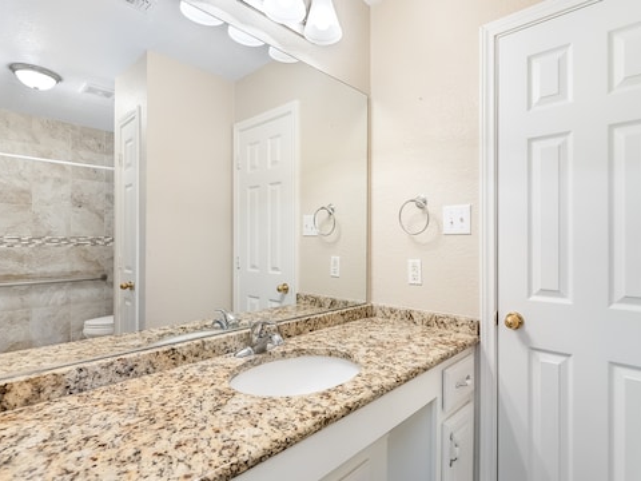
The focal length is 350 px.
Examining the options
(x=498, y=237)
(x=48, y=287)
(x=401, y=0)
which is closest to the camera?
(x=48, y=287)

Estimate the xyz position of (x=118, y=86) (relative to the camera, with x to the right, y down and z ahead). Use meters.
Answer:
(-0.57, -0.44, 1.06)

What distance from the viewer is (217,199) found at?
130 centimetres

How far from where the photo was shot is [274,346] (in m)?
1.29

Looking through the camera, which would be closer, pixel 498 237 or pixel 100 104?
pixel 100 104

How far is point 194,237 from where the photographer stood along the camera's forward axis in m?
1.26

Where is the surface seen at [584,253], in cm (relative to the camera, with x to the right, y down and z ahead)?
(92, 4, 115)

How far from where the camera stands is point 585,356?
114 cm

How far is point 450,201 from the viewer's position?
4.85 ft

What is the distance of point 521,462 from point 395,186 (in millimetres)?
1248

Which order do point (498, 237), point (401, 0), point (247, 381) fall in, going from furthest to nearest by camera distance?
point (401, 0), point (498, 237), point (247, 381)

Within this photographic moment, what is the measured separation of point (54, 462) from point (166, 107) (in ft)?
3.18

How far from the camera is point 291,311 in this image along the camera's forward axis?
4.98 ft

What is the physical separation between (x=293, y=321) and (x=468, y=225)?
0.83 meters

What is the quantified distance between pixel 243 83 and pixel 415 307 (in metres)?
1.19

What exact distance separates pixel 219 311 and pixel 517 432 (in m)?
1.21

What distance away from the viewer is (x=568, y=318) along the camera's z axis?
3.86 ft

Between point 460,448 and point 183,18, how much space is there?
178 centimetres

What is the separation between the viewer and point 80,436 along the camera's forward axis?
2.39 feet

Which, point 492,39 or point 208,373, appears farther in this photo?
point 492,39

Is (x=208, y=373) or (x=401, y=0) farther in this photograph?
(x=401, y=0)

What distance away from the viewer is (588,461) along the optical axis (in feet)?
3.73

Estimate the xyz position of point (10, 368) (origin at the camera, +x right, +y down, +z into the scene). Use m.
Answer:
(-0.73, 0.30, 0.90)
